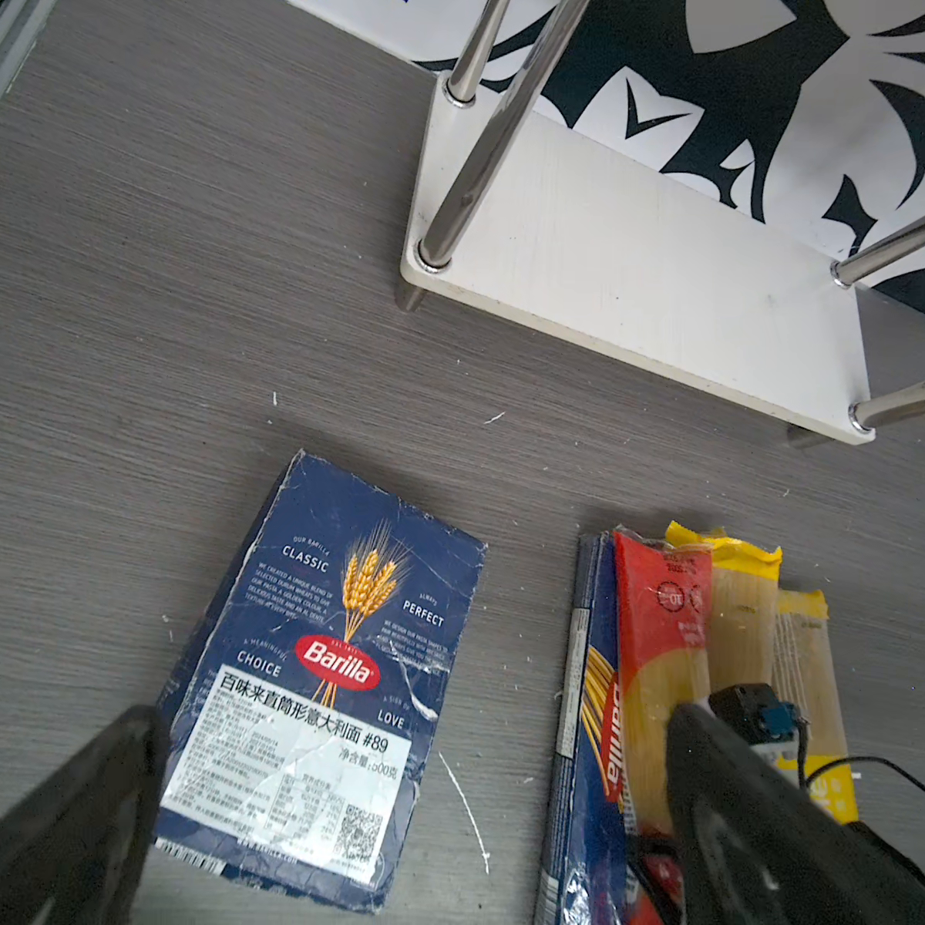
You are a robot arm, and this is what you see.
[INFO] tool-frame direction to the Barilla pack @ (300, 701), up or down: Down.
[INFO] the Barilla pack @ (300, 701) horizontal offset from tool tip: Left: 55 millimeters.
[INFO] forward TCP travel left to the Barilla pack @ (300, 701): 122 millimeters.
